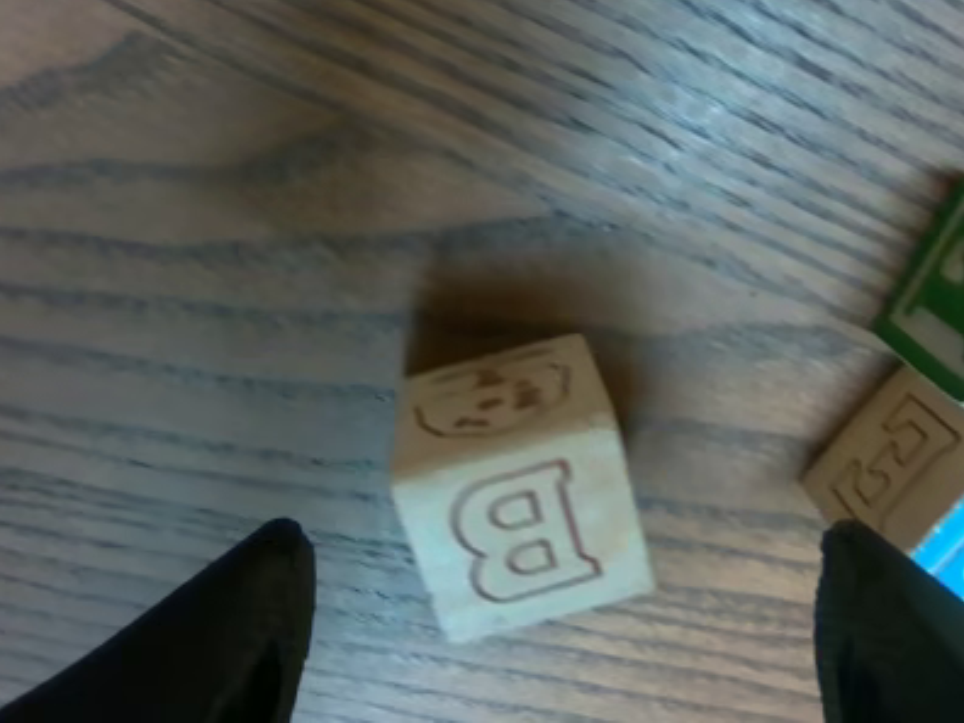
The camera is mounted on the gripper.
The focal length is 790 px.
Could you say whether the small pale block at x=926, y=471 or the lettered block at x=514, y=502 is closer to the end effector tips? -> lettered block
